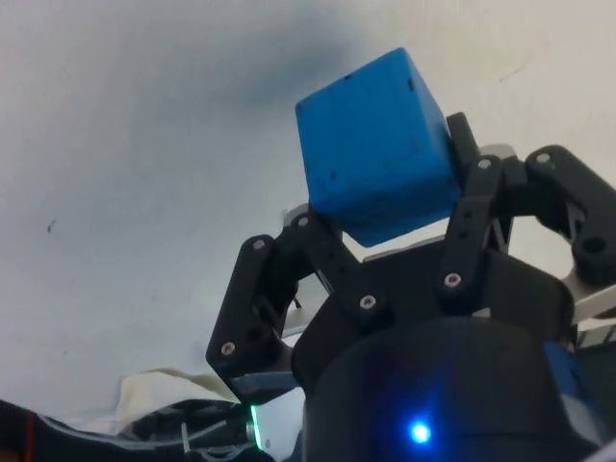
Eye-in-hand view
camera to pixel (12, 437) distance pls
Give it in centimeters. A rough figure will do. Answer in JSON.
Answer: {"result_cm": 94}
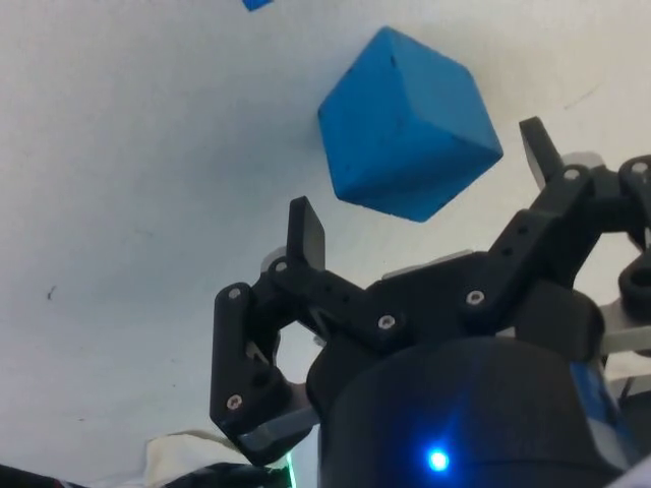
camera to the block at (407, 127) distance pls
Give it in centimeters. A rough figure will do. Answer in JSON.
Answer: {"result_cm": 21}
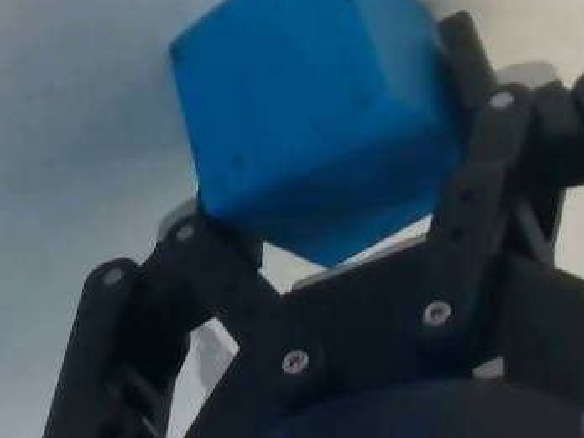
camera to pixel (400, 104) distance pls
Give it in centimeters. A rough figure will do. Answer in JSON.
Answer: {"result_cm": 19}
